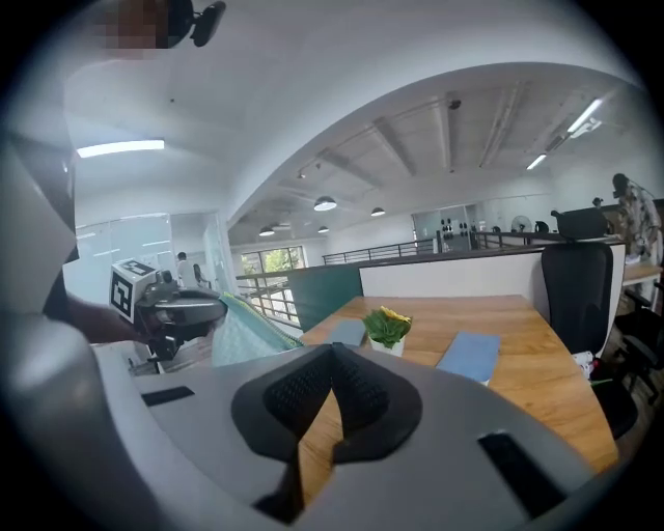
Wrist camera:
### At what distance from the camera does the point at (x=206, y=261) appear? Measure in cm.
256.4 centimetres

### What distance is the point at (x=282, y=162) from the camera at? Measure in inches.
58.3 inches

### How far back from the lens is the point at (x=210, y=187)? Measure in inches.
86.3 inches

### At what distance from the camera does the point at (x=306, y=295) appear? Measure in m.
1.444 metres

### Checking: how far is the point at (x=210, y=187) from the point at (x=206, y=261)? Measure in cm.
140.3 centimetres

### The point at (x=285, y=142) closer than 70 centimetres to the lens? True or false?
false

